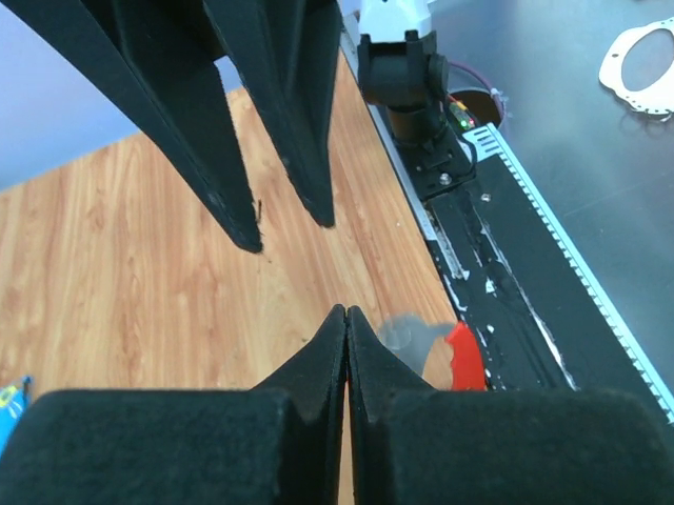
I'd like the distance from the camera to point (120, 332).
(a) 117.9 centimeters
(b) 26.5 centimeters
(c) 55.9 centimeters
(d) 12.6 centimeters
c
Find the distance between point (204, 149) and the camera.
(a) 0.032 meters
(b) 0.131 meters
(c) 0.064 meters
b
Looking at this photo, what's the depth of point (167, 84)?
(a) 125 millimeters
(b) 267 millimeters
a
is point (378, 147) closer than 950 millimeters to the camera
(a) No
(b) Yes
b
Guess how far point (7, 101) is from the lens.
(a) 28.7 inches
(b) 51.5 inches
a
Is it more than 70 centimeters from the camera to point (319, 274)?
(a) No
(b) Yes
a
